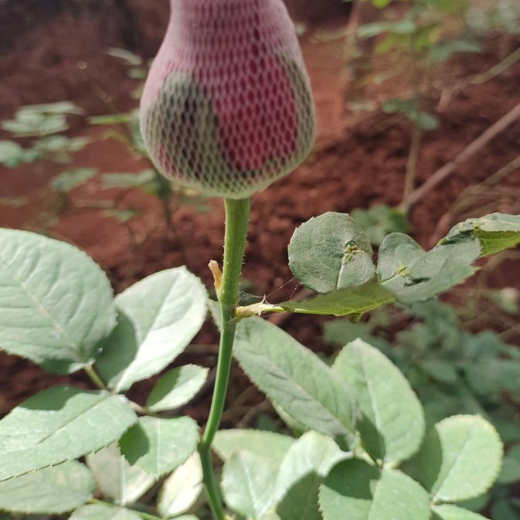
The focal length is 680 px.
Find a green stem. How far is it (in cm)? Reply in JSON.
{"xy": [225, 339], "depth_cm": 21.8}
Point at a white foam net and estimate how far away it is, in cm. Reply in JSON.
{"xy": [226, 74], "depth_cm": 18.4}
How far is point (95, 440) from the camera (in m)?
0.210
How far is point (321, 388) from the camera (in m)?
0.260
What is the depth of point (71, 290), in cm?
24.0
